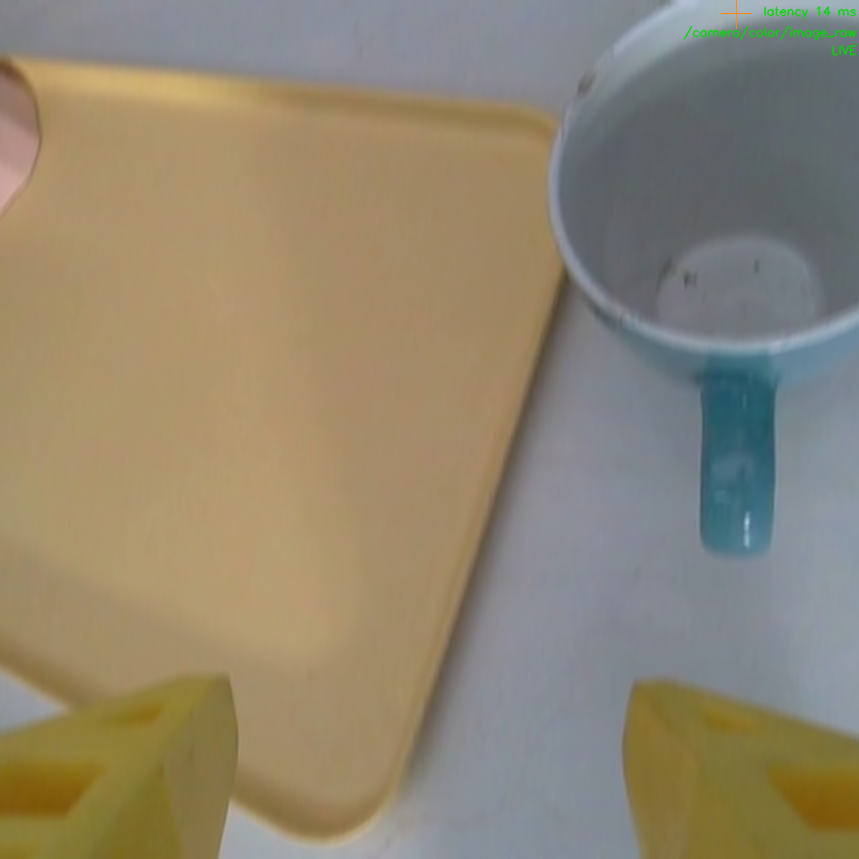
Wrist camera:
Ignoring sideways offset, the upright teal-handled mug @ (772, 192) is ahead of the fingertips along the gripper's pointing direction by 16.0 centimetres.
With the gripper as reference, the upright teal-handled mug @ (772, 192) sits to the right.
